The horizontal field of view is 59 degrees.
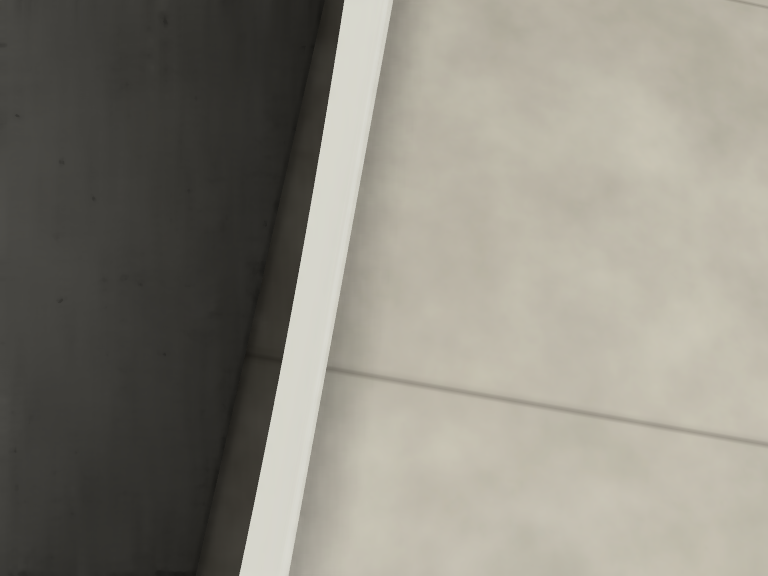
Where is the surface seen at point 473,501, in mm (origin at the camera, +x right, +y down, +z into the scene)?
(74, 177, 563)

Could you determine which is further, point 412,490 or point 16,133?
point 412,490

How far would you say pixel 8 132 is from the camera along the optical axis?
0.136 m

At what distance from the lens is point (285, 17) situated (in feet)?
1.525

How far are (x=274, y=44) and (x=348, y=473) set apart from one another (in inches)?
13.19

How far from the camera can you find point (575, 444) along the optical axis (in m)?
0.588

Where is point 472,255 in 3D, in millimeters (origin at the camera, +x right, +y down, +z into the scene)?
(83, -30, 634)

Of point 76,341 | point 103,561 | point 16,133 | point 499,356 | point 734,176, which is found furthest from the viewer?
point 734,176

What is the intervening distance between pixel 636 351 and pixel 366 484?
27.4cm

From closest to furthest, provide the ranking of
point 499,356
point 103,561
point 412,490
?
point 103,561, point 412,490, point 499,356

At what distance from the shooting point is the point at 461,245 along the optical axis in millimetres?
635

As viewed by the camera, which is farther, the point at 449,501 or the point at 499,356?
the point at 499,356

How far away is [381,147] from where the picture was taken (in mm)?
659

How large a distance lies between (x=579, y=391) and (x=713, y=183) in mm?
270

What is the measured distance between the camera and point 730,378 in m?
0.624

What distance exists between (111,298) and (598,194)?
0.553 m

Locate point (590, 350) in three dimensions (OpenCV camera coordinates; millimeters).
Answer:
(188, 57, 617)

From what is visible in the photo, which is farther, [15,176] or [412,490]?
[412,490]

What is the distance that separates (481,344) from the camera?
1.991 feet

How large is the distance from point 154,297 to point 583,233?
1.589ft

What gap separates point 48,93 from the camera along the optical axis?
0.491ft

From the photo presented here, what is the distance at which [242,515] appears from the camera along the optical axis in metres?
0.539

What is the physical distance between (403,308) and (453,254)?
7.2 centimetres
